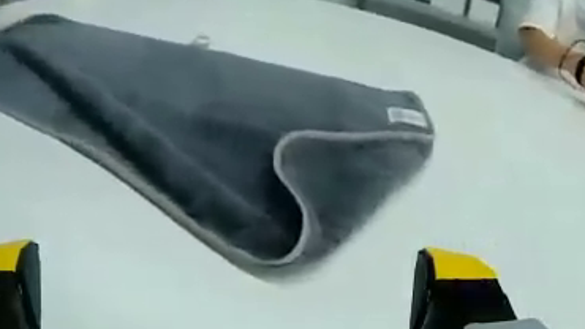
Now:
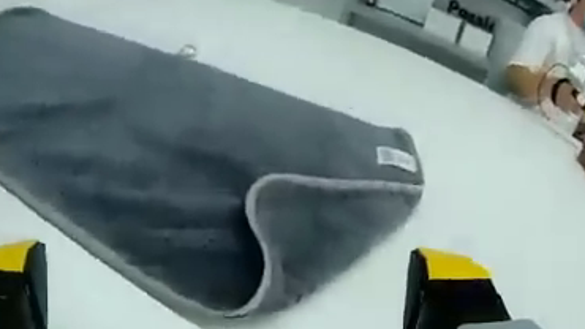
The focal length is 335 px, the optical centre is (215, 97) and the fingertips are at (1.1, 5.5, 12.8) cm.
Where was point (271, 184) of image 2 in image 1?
[293, 142]
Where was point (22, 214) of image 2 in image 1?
[65, 191]
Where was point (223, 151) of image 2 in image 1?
[243, 119]
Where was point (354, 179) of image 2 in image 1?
[369, 131]
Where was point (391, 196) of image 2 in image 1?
[405, 146]
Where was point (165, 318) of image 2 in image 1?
[211, 269]
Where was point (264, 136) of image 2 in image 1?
[282, 104]
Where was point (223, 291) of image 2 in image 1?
[267, 242]
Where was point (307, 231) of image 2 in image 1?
[333, 182]
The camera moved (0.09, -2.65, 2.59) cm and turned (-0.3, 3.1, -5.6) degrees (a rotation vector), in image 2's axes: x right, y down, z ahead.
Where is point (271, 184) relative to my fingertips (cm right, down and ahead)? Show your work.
Match in image 1: (293, 142)
Lens distortion: small
Corrected for the turn = (293, 142) rotated by (0.3, -3.1, 5.6) degrees = (269, 146)
Disparity in y = 146 - 184 = -38 px
Pixels from centre = 146 - 97 = 49 px
Depth = (focal length * move down - pixels from centre * move ahead) / disparity = (335 * (-2.65) - 49 * 2.59) / (-38) = (-887.75 - 126.91) / (-38) = -1014.66 / (-38) = 26.7 cm
Right of the camera: about 4.6 cm
Down from the camera: about 7.2 cm
Offset = (right, down, depth) - fingertips = (4.6, 7.2, 26.7) - (1.1, 5.5, 12.8) = (3.5, 1.7, 13.9) cm
Would the fingertips close on that exact spot? no
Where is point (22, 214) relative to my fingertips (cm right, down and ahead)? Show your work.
Match in image 1: (65, 191)
Lens distortion: too large to triangulate
Depth: about 20.7 cm
Right of the camera: about -14.2 cm
Down from the camera: about 8.6 cm
Offset = (right, down, depth) - fingertips = (-14.2, 8.6, 20.7) - (1.1, 5.5, 12.8) = (-15.3, 3.1, 7.9) cm
Would the fingertips close on that exact spot? no
